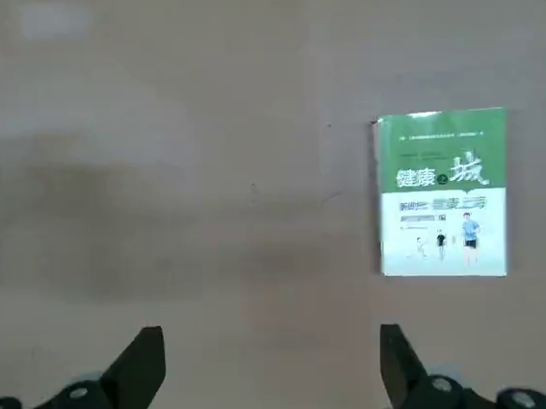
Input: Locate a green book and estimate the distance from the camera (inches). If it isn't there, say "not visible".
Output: [442, 191], 21.0 inches
